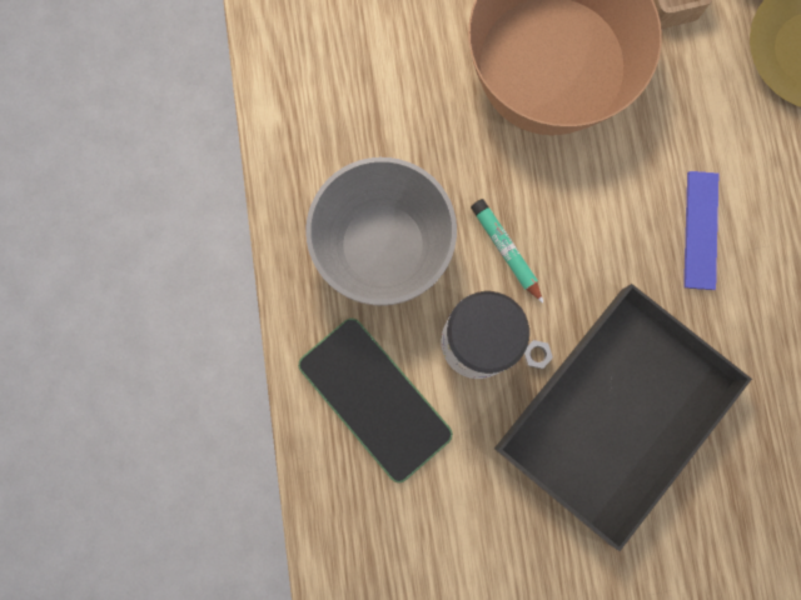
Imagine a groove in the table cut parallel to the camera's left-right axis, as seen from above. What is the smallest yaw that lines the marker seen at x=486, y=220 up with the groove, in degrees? 58
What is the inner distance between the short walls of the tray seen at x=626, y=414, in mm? 204
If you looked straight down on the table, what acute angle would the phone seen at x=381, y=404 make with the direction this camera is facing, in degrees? 40
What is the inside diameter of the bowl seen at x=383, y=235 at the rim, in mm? 134
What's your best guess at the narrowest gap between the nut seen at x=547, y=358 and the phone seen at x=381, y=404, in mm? 100
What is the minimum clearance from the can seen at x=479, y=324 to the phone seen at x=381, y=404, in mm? 40
